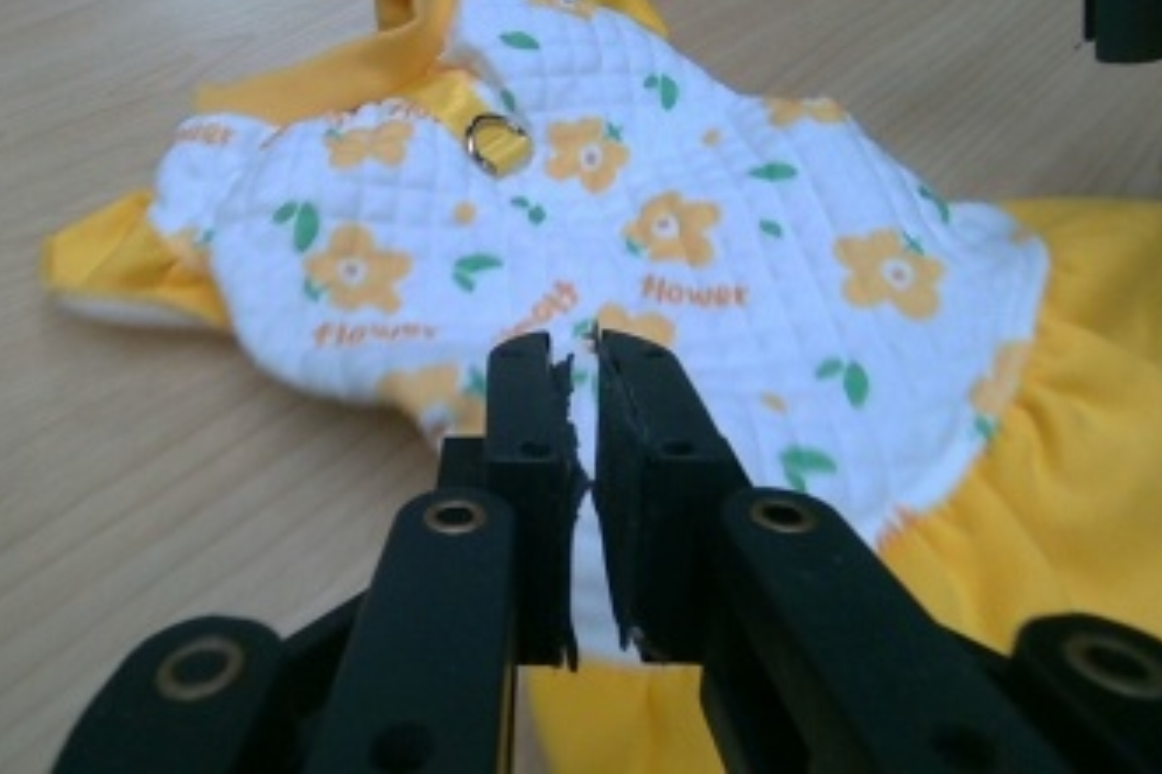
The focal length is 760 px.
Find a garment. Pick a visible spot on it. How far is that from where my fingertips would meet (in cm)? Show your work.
Where the fingertips would meet: pixel (562, 404), depth ≈ 11.4 cm
Garment: pixel (691, 215), depth ≈ 22.3 cm
Forward = object depth - fingertip depth = 22.3 - 11.4 = 10.9 cm
Right of the fingertips ≈ 4.7 cm
Down from the fingertips ≈ -4.8 cm
Total distance = √(forward² + right² + down²) = √(10.9² + 4.7² + (-4.8)²) = 12.8 cm
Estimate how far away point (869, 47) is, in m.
0.305
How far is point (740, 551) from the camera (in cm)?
6.7
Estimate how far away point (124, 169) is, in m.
0.252
